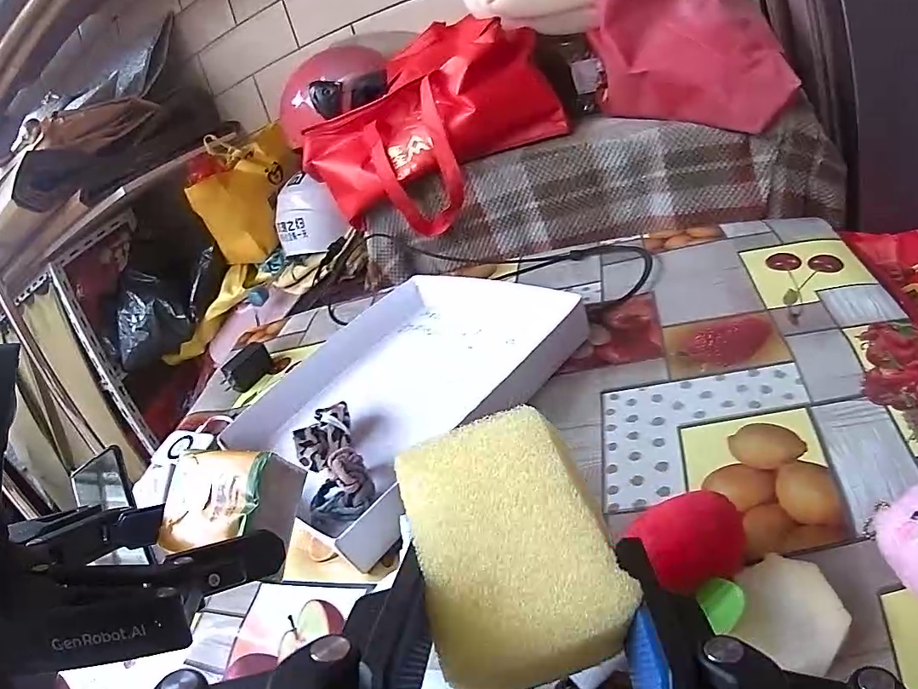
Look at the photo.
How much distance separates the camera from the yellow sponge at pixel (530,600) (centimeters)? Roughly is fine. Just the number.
10
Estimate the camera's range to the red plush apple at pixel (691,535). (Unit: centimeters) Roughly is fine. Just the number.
23
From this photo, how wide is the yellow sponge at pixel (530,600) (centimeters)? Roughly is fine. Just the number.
4
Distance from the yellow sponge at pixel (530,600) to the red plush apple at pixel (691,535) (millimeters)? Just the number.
156
